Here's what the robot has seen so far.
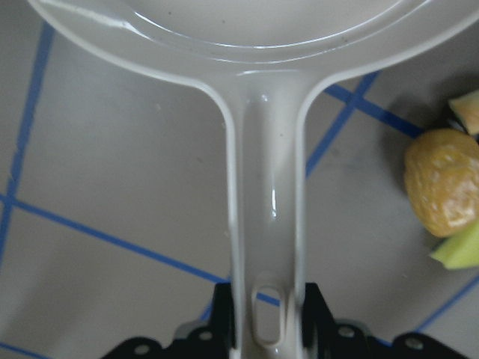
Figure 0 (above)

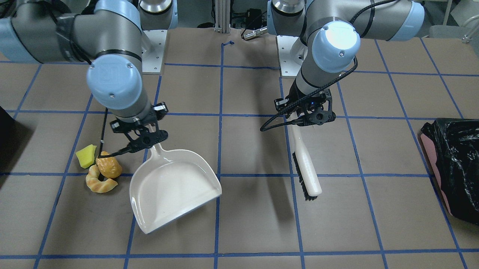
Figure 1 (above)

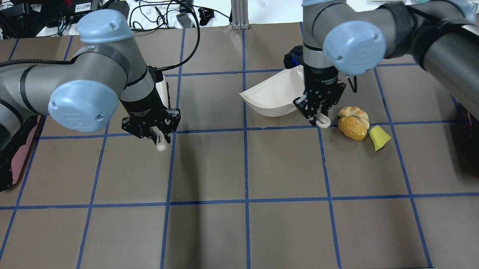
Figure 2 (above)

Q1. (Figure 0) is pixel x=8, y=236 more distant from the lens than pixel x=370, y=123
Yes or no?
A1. yes

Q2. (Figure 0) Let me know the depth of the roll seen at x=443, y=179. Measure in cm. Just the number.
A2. 26.3

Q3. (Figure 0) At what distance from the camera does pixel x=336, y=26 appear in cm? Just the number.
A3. 16.8

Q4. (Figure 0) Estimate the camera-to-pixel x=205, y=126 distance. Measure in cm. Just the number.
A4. 29.9

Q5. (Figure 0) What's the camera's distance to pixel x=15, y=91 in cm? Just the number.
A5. 28.8

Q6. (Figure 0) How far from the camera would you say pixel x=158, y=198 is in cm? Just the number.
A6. 33.4

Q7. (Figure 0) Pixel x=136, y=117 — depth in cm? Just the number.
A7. 29.7

